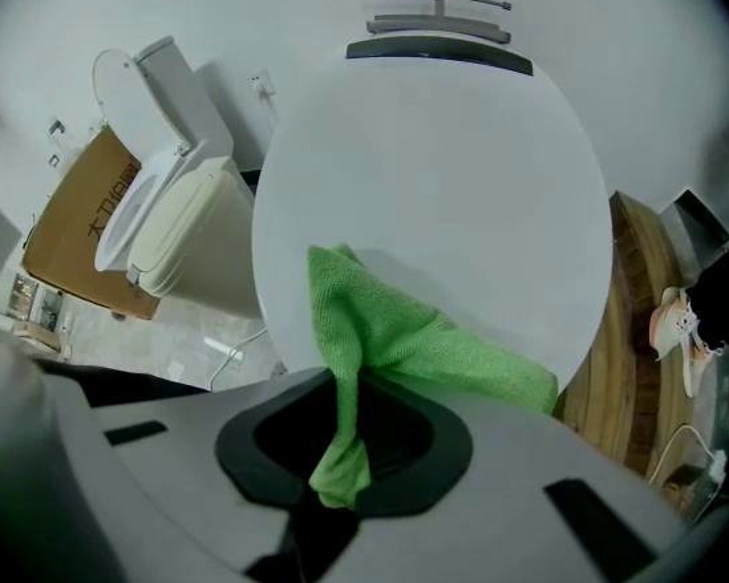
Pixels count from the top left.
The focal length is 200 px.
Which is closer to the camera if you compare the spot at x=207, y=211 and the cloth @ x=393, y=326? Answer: cloth @ x=393, y=326
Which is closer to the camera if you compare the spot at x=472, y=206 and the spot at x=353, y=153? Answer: spot at x=472, y=206
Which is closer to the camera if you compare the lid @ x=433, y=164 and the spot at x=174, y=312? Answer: lid @ x=433, y=164
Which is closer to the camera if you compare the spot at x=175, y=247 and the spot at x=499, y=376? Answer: spot at x=499, y=376
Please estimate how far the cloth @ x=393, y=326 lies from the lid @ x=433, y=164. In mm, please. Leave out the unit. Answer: 137
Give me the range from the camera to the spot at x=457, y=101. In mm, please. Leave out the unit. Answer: 155
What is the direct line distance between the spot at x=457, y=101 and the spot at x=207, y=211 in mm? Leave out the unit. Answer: 410
